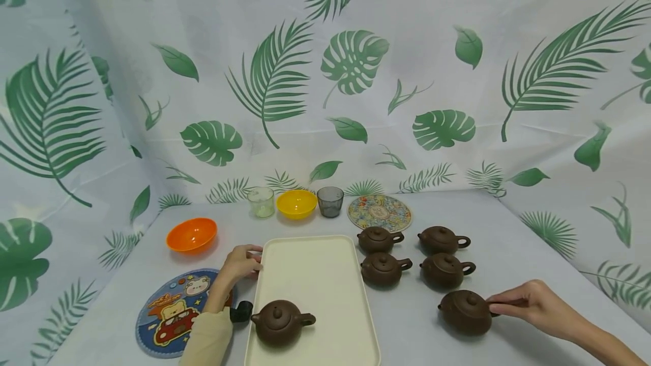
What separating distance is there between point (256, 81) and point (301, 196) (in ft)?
1.11

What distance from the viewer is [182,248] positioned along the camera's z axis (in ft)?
1.94

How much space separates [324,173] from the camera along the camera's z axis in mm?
698

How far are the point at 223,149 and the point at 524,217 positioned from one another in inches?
31.85

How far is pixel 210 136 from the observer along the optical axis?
0.61m

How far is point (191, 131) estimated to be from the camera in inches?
23.31

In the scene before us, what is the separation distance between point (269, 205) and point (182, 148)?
0.28m

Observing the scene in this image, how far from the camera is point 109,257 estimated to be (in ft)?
1.75

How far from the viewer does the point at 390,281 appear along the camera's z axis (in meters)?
0.49

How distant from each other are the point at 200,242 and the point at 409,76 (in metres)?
0.64

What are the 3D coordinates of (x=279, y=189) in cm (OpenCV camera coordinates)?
(-11.1, 2.2, 75.1)

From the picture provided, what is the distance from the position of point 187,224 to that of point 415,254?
0.55 metres

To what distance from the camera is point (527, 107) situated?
565 millimetres

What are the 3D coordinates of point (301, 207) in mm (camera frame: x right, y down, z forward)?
(-40, 75, 687)

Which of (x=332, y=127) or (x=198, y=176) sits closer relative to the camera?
(x=332, y=127)

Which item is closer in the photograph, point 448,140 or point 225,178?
point 448,140

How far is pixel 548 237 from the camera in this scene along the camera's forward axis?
59.7cm

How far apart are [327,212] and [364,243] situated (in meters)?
0.16

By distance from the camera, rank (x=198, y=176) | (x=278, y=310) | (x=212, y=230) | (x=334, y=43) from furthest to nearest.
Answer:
(x=198, y=176), (x=212, y=230), (x=334, y=43), (x=278, y=310)

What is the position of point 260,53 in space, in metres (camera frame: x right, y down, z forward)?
(-0.111, -0.287, 0.491)

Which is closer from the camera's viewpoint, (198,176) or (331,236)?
(331,236)

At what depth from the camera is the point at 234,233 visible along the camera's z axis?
64.7 cm

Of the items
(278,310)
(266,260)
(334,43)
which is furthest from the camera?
(266,260)
